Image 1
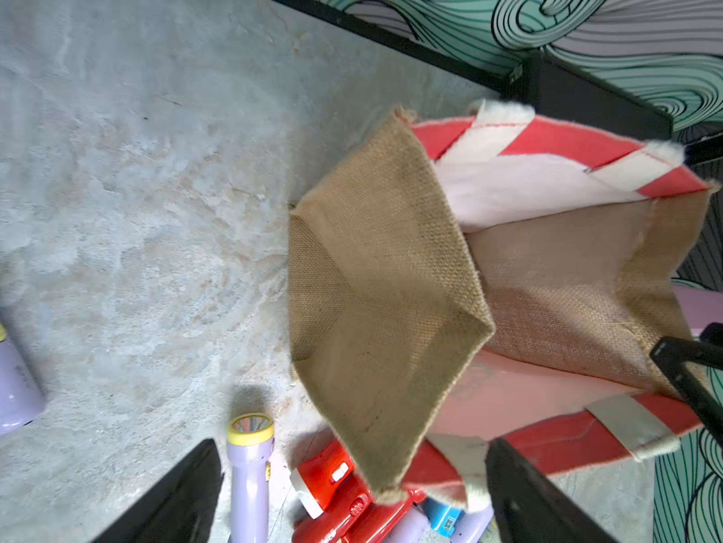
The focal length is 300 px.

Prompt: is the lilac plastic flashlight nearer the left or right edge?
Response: left

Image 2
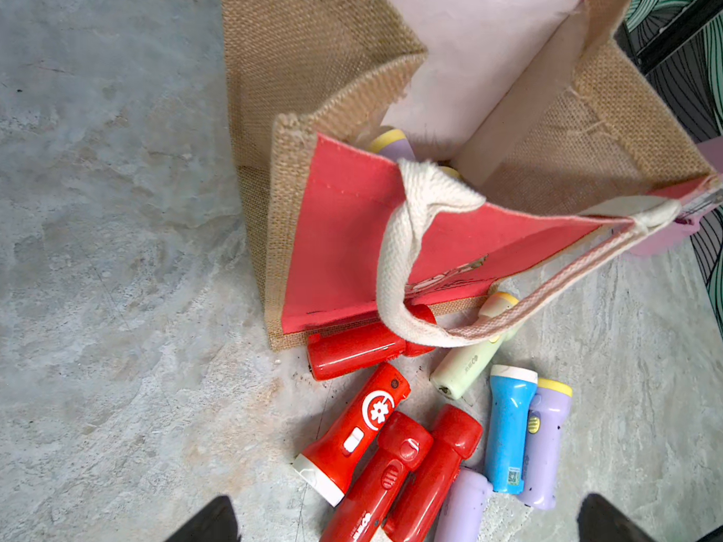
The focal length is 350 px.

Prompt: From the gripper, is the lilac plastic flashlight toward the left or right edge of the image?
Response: right

